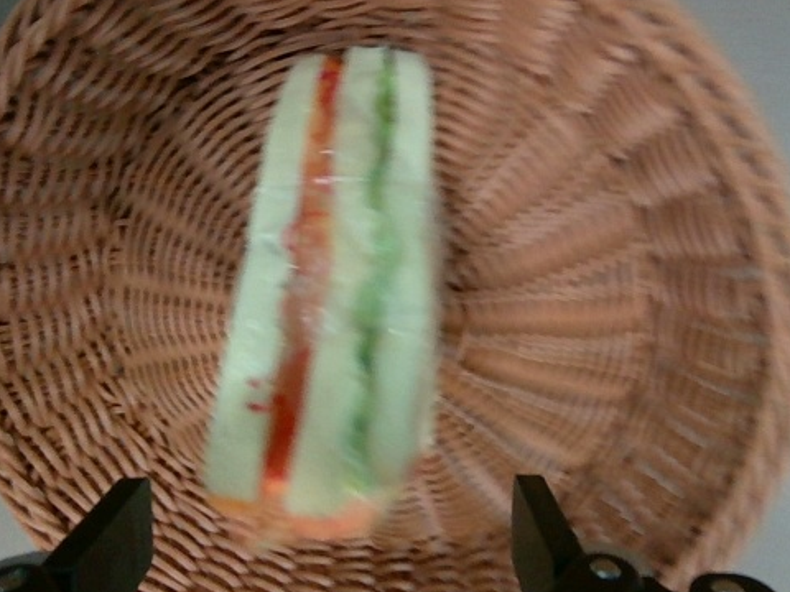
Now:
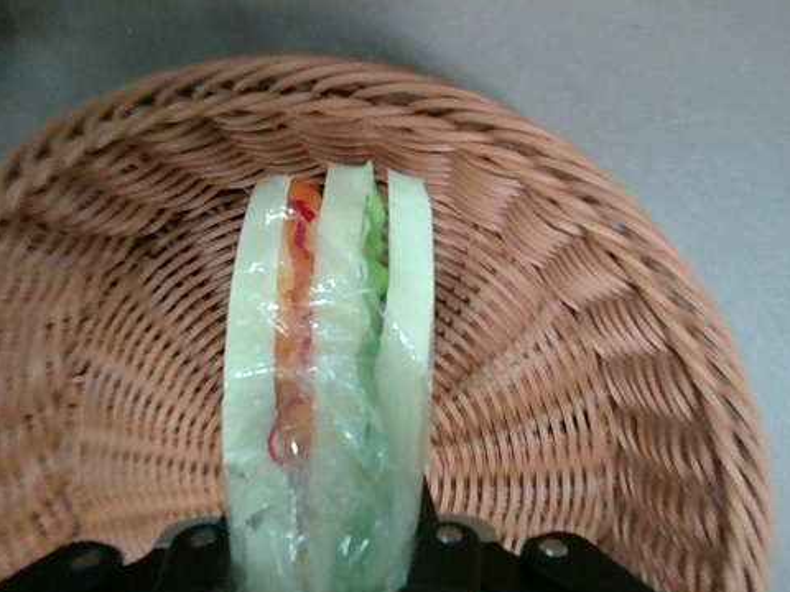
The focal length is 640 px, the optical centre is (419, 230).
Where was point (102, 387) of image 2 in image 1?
[144, 231]
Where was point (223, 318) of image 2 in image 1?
[264, 163]
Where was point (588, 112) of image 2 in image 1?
out of view
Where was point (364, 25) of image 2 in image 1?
out of view
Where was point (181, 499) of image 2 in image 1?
[221, 341]
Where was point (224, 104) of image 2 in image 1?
out of view
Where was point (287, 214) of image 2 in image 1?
moved
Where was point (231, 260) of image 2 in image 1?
[273, 101]
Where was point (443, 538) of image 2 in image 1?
on the gripper
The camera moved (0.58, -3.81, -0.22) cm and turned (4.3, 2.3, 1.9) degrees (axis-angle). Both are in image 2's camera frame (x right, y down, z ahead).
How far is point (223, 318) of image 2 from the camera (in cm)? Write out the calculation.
In image 1: (264, 163)
Lens distortion: small
With the camera's turn undone = (264, 163) rotated by (-4.3, -2.3, -1.9) degrees = (236, 216)
Parallax in y = 216 − 318 = -102 px
Pixels from centre = 216 − 230 = -14 px
Depth = (focal length × move down − pixels from centre × move ahead) / parallax = (640 × (-3.81) − (-14) × (-0.22)) / (-102) = (-2438.4 − 3.08) / (-102) = -2441.48 / (-102) = 23.9 cm
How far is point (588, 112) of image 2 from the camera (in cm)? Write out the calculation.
In image 1: out of view, so can't triangulate
Depth ≈ 23.5 cm
